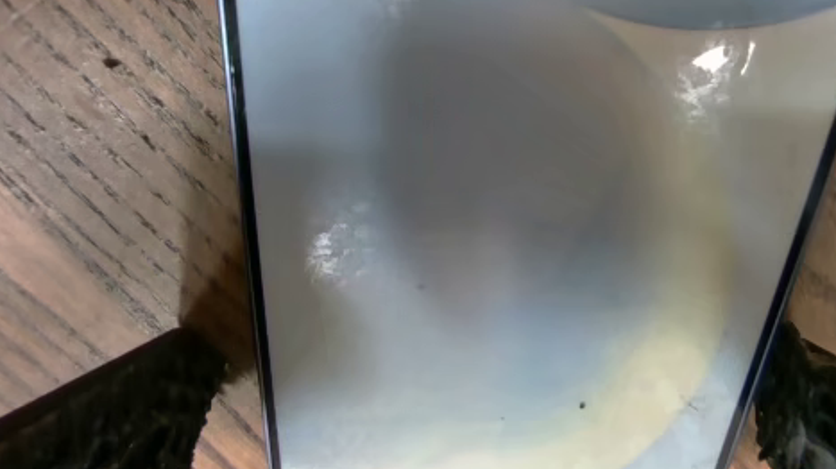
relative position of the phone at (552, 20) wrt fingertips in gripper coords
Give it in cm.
right by 0.9, up by 5.5, forward by 0.3
